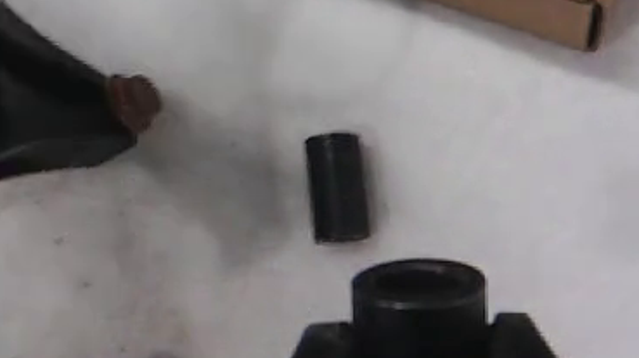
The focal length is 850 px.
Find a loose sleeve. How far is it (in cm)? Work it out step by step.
Location: (336, 187)
Endpoints: (333, 134), (343, 242)
Size in pixels = sqrt((343 - 333)**2 + (242 - 134)**2) = 108 px
Real size ~ 3.3 cm
Depth = focal length * real size / size in pixels = 850 * 3.3 / 108 = 26.0 cm
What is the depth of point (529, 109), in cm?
26.9
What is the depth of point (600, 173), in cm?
26.3
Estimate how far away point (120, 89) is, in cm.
25.9
